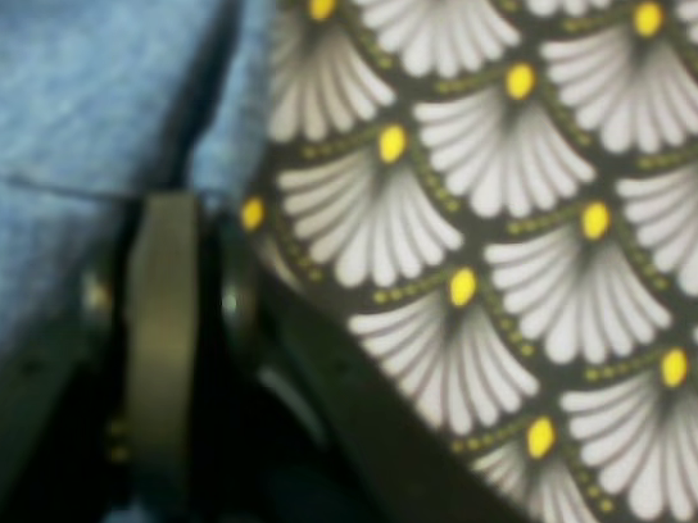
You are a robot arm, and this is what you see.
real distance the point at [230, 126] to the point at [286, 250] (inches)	0.9
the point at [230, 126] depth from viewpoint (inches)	4.5
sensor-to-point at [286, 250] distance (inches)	4.8
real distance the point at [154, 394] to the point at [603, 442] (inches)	3.2
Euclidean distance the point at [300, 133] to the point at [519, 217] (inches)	1.6
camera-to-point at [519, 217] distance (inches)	5.3
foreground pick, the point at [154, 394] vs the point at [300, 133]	point at [154, 394]
